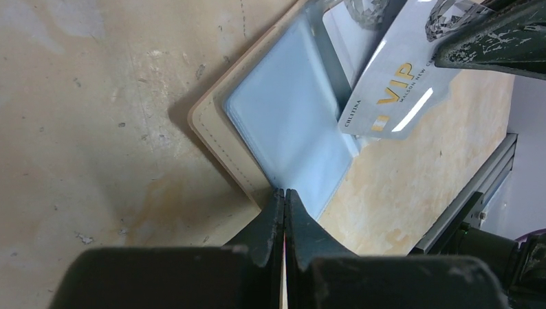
### The point at <100, 36> is how far from the camera (mm)?
94

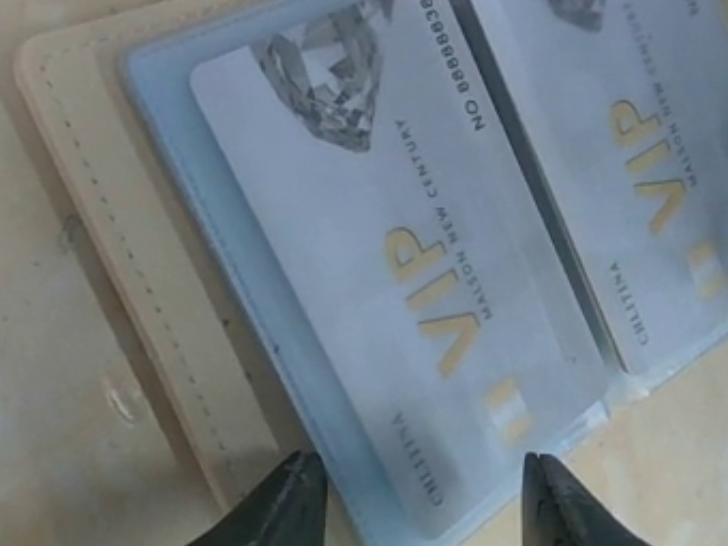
### The point at <502, 294> is how far from the camera (mm)?
169

